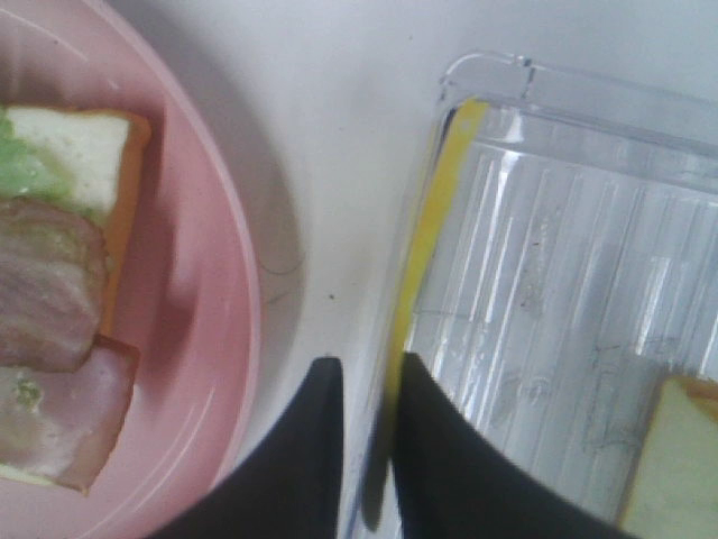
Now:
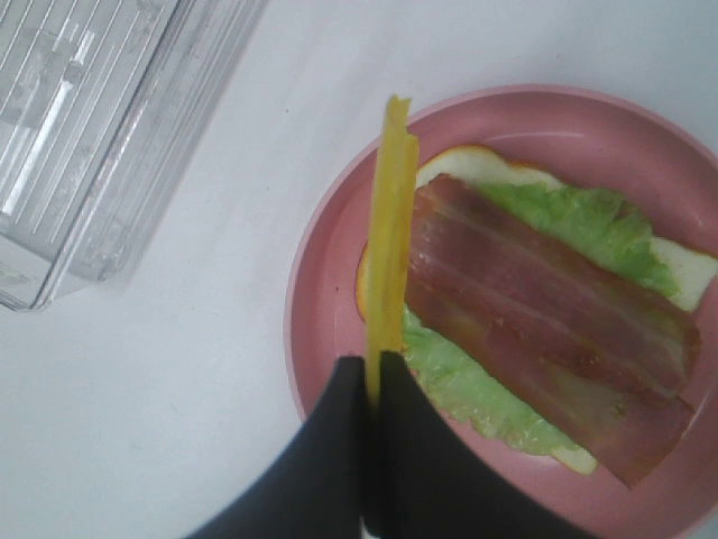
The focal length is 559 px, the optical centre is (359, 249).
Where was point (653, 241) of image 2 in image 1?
[14, 118]
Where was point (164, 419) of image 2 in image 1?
out of view
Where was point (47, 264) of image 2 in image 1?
out of view
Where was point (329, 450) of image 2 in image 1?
on the gripper
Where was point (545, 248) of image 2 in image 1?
out of view
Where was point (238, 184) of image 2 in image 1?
out of view
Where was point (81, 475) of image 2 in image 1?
out of view
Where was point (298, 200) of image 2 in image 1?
out of view
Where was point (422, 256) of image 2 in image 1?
out of view
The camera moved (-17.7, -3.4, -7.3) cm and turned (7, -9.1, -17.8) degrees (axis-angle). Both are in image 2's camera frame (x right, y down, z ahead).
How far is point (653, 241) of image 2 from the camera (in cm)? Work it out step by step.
Same point in image 1: (14, 118)
Lens distortion: small
With the camera's turn undone = (14, 118) rotated by (-7, 9.1, 17.8) degrees = (173, 118)
Shift in x = 173 - 653 = -480 px
Pixels from centre = 173 - 359 = -186 px
Depth = (focal length × move right - pixels from centre × move ahead) / shift = (559 × (-17.7) - (-186) × (-7.3)) / (-480) = (-9894.3 - 1357.8) / (-480) = -11252.1 / (-480) = 23.4 cm
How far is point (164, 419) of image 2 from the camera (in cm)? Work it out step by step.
Same point in image 1: out of view, so can't triangulate
Estimated depth ≈ 28.8 cm
